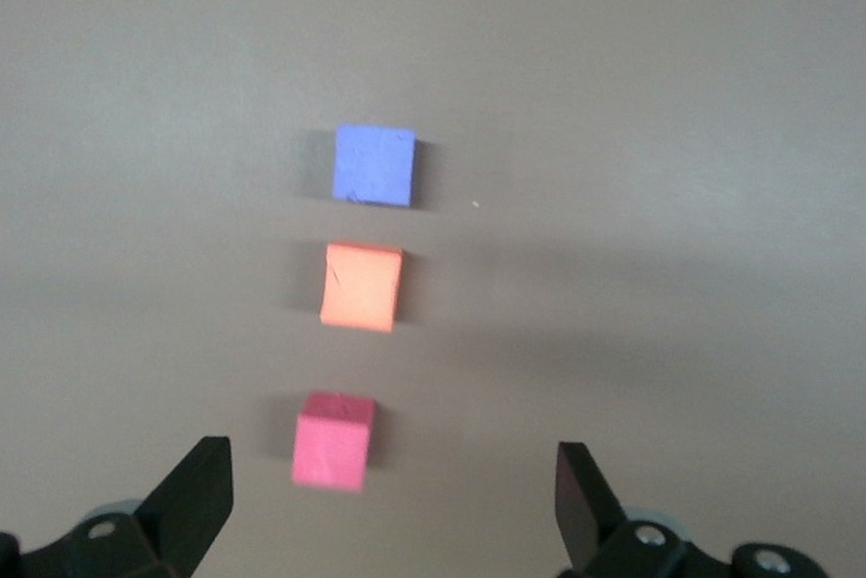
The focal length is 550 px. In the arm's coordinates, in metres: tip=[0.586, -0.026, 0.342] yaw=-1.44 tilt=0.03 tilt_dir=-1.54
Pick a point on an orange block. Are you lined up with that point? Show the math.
Orange block: pixel (361, 286)
Going straight down, the gripper lands at: (408, 297)
Error right in the image ≈ -0.037 m
Error up in the image ≈ 0.019 m
Image right, in the arm's axes = (cos(yaw), sin(yaw)) = (cos(-1.44), sin(-1.44)) = (0.130, -0.991)
Image up, in the arm's axes = (-sin(yaw), cos(yaw)) = (0.991, 0.130)
Move = error right × image right + error up × image up = -0.037 × (0.130, -0.991) + 0.019 × (0.991, 0.130) = (0.014, 0.039) m
New position = tip + move = (0.586, -0.026) + (0.014, 0.039) = (0.600, 0.013) m
Length of the move = √(0.014² + 0.039²) = 0.041 m
Lined up (within 0.02 m)? 0.041 ≥ 0.02, so no
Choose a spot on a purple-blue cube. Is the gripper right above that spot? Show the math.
Purple-blue cube: pixel (374, 165)
Going straight down, the gripper lands at: (408, 297)
Error right in the image ≈ -0.023 m
Error up in the image ≈ 0.115 m
Image right, in the arm's axes = (cos(yaw), sin(yaw)) = (cos(-1.44), sin(-1.44)) = (0.130, -0.991)
Image up, in the arm's axes = (-sin(yaw), cos(yaw)) = (0.991, 0.130)
Move = error right × image right + error up × image up = -0.023 × (0.130, -0.991) + 0.115 × (0.991, 0.130) = (0.111, 0.038) m
New position = tip + move = (0.586, -0.026) + (0.111, 0.038) = (0.697, 0.012) m
Length of the move = √(0.111² + 0.038²) = 0.117 m
Lined up (within 0.02 m)? 0.117 ≥ 0.02, so no
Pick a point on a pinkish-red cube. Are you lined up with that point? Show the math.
Pinkish-red cube: pixel (332, 442)
Going straight down, the gripper lands at: (408, 297)
Error right in the image ≈ -0.066 m
Error up in the image ≈ -0.114 m
Image right, in the arm's axes = (cos(yaw), sin(yaw)) = (cos(-1.44), sin(-1.44)) = (0.130, -0.991)
Image up, in the arm's axes = (-sin(yaw), cos(yaw)) = (0.991, 0.130)
Move = error right × image right + error up × image up = -0.066 × (0.130, -0.991) + (-0.114) × (0.991, 0.130) = (-0.122, 0.051) m
New position = tip + move = (0.586, -0.026) + (-0.122, 0.051) = (0.464, 0.025) m
Length of the move = √((-0.122)² + 0.051²) = 0.132 m
Lined up (within 0.02 m)? 0.132 ≥ 0.02, so no
